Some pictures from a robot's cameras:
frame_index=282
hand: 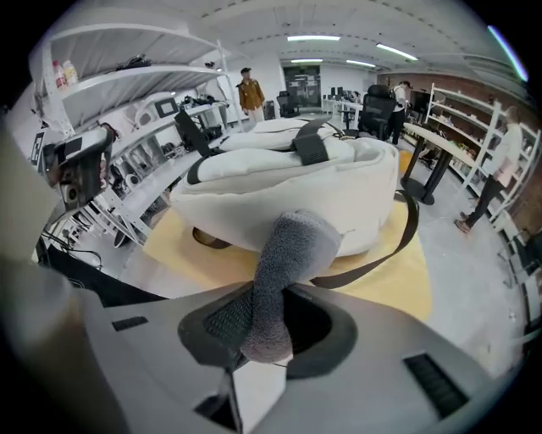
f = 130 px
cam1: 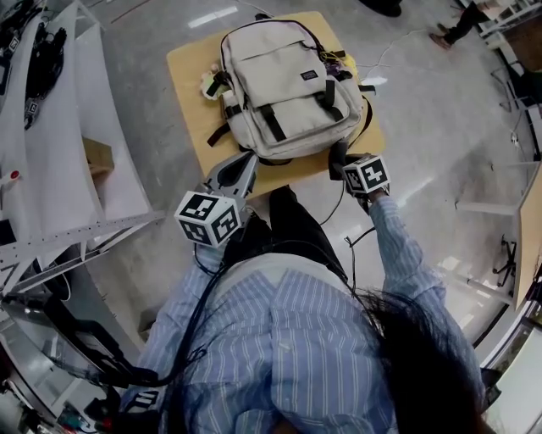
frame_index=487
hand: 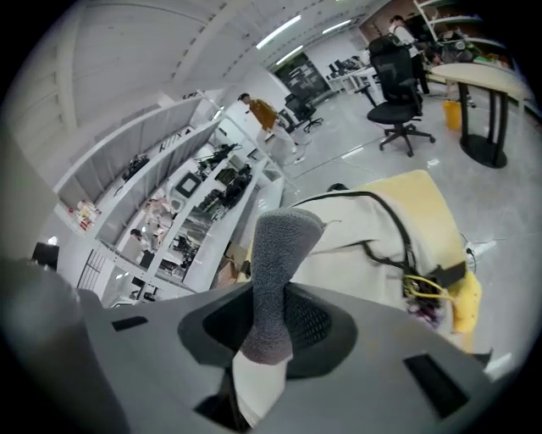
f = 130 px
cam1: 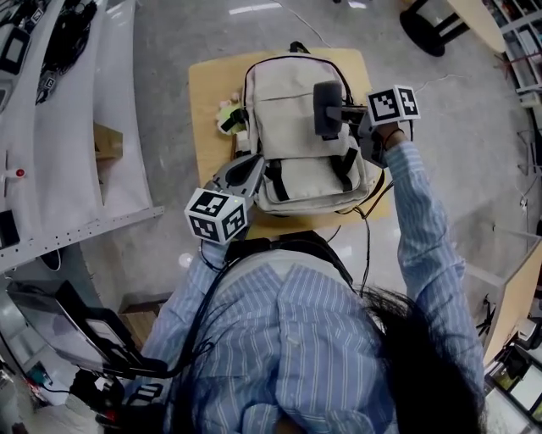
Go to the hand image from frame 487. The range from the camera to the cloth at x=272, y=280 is ninety-six millimetres.
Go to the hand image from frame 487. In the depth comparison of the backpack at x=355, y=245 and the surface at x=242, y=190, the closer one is the backpack at x=355, y=245.
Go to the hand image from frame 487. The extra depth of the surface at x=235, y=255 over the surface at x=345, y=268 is nine hundred sixty-five millimetres.
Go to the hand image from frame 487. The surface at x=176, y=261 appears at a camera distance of two thousand eight hundred twenty-five millimetres.
